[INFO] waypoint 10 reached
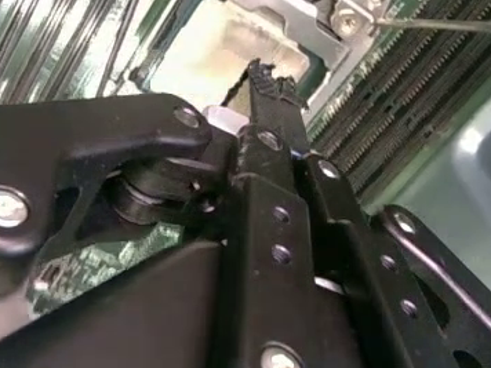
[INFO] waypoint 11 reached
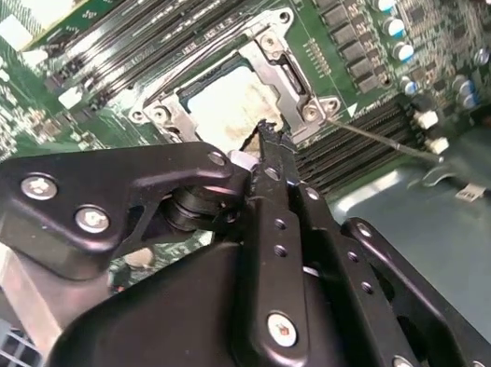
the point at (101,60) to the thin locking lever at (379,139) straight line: 16.0 cm
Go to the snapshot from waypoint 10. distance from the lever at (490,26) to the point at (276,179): 11.8 cm
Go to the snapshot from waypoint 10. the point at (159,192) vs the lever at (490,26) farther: The lever at (490,26)
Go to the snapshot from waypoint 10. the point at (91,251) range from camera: 23.1 cm
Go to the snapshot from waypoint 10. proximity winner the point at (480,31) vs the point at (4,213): The point at (4,213)
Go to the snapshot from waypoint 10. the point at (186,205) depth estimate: 11.3 cm
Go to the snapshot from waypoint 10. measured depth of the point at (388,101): 20.0 cm
